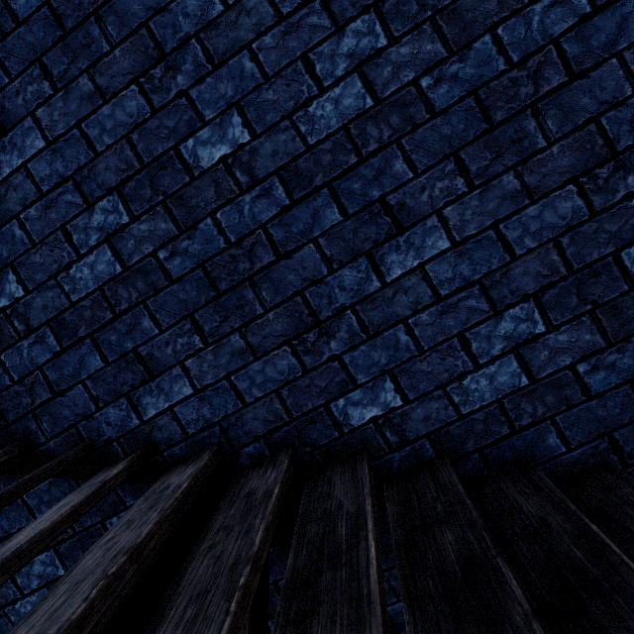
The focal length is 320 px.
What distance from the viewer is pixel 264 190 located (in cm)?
156

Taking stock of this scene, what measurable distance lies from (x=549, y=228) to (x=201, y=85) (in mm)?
1770

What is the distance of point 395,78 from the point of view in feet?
4.74

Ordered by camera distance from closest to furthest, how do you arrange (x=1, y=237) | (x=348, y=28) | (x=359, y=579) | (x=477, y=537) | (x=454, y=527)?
1. (x=359, y=579)
2. (x=477, y=537)
3. (x=454, y=527)
4. (x=348, y=28)
5. (x=1, y=237)

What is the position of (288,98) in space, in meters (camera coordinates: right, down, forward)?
(-0.13, -1.03, 1.50)

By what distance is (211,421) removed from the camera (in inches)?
67.1

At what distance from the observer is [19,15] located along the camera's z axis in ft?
5.24

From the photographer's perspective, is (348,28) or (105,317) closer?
(348,28)

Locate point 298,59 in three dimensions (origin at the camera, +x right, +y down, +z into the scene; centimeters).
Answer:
(-9, -120, 148)

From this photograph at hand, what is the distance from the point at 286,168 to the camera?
1534 mm

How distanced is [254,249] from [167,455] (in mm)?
1227

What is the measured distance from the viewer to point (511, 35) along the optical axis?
1.38 m

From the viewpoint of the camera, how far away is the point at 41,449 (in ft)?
6.02

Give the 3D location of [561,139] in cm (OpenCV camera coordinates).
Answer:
(108, -78, 140)

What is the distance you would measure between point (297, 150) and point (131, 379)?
1484 millimetres

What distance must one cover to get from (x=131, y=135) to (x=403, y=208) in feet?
4.62

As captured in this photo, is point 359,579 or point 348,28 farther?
point 348,28

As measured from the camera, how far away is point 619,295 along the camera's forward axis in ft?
4.71

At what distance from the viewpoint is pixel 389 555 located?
1.67 meters

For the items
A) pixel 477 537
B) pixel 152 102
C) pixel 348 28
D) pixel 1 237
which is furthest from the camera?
pixel 1 237

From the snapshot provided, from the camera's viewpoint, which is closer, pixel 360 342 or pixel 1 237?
pixel 360 342

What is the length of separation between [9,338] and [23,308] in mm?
198

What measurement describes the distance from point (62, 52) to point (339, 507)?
2.52 metres
